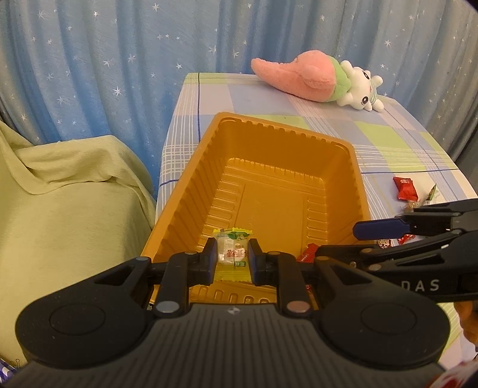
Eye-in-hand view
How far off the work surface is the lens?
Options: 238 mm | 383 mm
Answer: 238 mm
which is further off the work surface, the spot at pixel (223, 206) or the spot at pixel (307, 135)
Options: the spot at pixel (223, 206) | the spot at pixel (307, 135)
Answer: the spot at pixel (307, 135)
